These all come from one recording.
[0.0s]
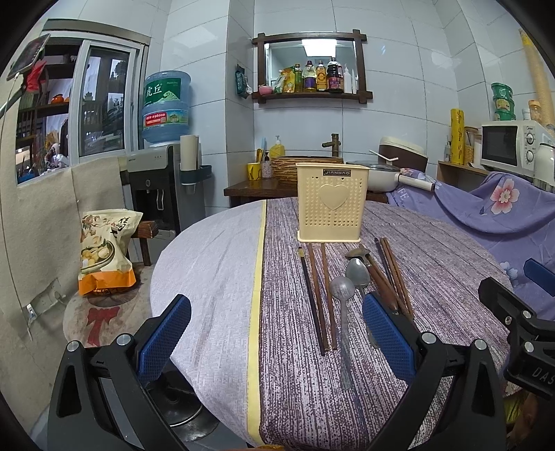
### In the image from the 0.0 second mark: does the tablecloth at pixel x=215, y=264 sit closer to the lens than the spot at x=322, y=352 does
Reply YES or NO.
NO

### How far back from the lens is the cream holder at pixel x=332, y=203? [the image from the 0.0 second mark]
39.5 cm

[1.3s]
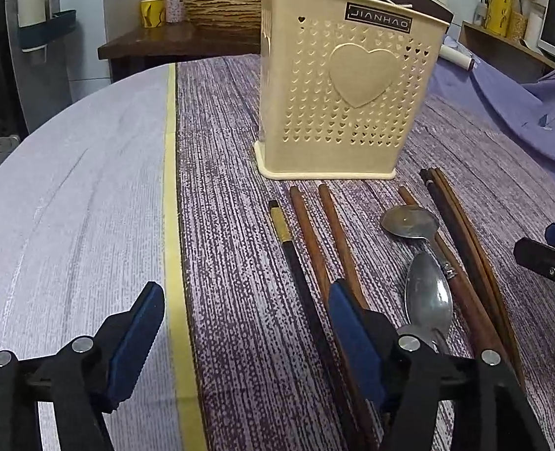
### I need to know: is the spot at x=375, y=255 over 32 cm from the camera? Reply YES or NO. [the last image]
NO

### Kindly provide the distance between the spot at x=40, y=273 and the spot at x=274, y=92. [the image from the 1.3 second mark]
20.5 cm

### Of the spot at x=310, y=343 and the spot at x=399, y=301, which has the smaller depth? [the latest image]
the spot at x=310, y=343

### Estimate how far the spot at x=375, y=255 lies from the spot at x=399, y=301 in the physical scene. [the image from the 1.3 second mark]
3.9 cm

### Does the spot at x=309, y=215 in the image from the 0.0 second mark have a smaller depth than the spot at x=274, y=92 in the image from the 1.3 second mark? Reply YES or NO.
NO

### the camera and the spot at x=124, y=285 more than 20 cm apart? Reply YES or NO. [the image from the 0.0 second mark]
YES

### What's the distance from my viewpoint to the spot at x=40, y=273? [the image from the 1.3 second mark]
15.2 cm

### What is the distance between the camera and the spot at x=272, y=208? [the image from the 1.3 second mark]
21.7 cm

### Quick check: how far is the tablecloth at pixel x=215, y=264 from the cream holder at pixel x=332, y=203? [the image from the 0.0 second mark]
24.2 cm

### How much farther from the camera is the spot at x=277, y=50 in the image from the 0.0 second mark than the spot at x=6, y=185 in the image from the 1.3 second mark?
87.4 cm

